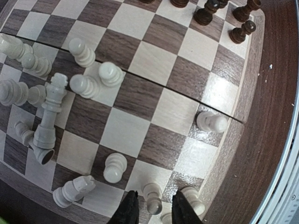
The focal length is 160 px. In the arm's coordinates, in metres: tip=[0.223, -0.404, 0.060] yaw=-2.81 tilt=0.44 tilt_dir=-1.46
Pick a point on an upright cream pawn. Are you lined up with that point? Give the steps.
Upright cream pawn: at (153, 196)
Where the gripper would land: (152, 184)
Error right in the image ≈ 0.000 m
Error up in the image ≈ -0.006 m
Image right, in the arm's axes = (cos(yaw), sin(yaw)) = (cos(-2.81), sin(-2.81)) = (-0.946, -0.326)
Image up, in the arm's axes = (-sin(yaw), cos(yaw)) = (0.326, -0.946)
Move = error right · image right + error up · image up = 0.000 · (-0.946, -0.326) + (-0.006) · (0.326, -0.946) = (-0.002, 0.006) m
Goal = tip + move = (0.223, -0.404) + (-0.002, 0.006) = (0.221, -0.398) m
Length of the move = √((-0.002)² + 0.006²) = 0.006 m
Lined up (within 0.02 m)? 0.006 < 0.02, so yes
